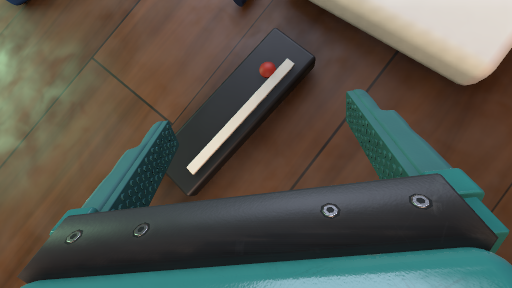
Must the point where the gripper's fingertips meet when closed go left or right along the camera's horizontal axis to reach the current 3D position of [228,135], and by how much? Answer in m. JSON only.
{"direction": "left", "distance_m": 0.026}

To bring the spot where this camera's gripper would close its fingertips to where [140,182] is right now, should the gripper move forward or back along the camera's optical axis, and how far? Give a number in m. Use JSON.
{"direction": "back", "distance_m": 0.036}

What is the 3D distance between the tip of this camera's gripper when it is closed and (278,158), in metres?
0.088

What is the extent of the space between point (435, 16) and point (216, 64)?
0.666 ft

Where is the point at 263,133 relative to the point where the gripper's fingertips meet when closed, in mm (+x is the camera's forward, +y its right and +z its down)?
(87, 7, 5)

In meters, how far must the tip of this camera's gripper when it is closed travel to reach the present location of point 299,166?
0.094

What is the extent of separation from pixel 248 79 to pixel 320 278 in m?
0.205

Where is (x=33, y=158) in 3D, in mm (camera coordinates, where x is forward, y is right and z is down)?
(275, -258, 17)

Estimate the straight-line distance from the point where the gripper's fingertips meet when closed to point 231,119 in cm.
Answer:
7.4

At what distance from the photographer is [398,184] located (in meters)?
0.061

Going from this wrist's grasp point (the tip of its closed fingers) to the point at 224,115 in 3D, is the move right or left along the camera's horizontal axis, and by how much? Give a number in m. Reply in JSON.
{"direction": "left", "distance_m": 0.030}

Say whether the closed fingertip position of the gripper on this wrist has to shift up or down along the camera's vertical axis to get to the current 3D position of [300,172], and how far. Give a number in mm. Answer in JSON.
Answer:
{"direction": "down", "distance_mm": 43}

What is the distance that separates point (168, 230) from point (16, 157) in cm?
33.7

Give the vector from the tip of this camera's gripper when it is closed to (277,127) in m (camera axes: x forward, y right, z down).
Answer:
(0.086, 0.021, -0.001)

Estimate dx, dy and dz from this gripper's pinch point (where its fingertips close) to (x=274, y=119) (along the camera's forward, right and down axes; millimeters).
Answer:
(88, 19, -9)

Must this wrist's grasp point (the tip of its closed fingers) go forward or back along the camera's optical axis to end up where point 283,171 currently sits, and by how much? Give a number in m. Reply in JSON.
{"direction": "forward", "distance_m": 0.078}

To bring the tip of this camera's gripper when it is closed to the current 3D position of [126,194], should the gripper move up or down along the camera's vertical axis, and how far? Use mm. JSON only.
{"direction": "down", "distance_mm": 38}

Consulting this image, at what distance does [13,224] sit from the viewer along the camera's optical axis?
10.42 inches

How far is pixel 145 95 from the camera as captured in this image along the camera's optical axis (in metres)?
0.267

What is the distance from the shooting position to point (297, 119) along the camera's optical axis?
0.236 metres
